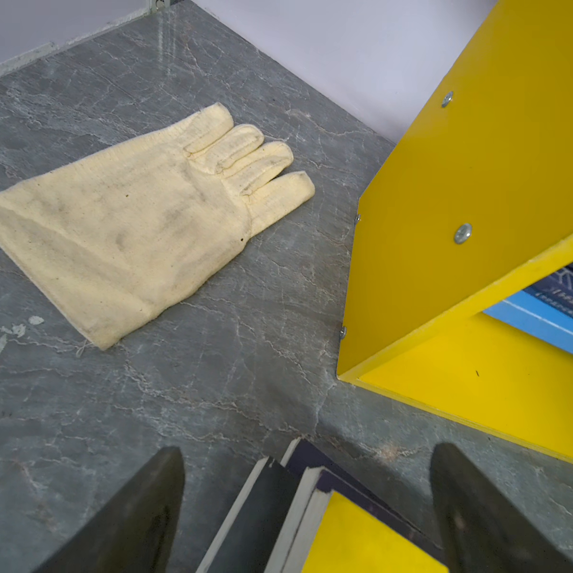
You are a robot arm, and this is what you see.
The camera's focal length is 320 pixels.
Suppose a fan blew on the cream glove from the side that faces the centre of the picture. Which way would it get pushed, right or left? left
Would a small leftward shift of the gripper, as seen by the wrist camera, take it toward or away from the cream glove? toward
First claim: the yellow book is closer to the camera than the cream glove. Second claim: the cream glove is closer to the camera than the yellow book. Which should be rejected, the second claim or the first claim? the second claim
If you moved straight from the lens to each object at the same pace, which trip, to the yellow book or the cream glove, would be quicker? the yellow book
